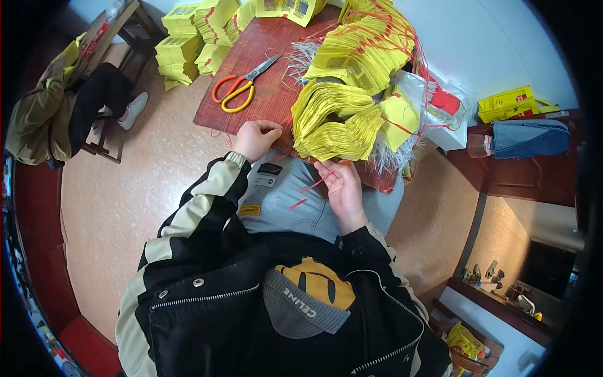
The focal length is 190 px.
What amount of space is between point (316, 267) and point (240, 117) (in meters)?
0.395

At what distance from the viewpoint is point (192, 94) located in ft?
2.760

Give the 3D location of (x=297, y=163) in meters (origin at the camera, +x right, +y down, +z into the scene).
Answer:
(0.004, -0.068, 0.500)

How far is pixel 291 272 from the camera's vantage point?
0.270 meters

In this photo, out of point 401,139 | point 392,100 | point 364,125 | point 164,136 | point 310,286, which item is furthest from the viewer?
point 164,136

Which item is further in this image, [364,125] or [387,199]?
[387,199]

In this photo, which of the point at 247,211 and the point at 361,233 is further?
the point at 247,211

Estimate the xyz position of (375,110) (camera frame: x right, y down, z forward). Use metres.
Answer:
(0.173, -0.174, 0.368)

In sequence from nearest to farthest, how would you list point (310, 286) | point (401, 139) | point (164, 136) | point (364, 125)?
1. point (310, 286)
2. point (364, 125)
3. point (401, 139)
4. point (164, 136)

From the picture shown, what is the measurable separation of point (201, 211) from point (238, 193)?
0.265ft

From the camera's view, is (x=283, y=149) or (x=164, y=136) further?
(x=164, y=136)

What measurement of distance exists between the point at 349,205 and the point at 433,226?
3.409 ft

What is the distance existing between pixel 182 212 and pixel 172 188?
70.2 cm

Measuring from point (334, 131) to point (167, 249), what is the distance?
14.95 inches

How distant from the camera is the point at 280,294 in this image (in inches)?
8.82

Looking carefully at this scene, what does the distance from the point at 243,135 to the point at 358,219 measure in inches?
11.70

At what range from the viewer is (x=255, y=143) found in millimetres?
369

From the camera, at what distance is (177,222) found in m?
0.309

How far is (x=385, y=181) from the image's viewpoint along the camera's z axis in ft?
1.697

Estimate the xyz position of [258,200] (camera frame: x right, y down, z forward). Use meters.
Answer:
(-0.091, 0.026, 0.462)

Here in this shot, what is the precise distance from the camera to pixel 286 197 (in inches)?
18.52

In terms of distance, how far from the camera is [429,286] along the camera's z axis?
1024 mm

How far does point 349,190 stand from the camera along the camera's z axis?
39.3 centimetres
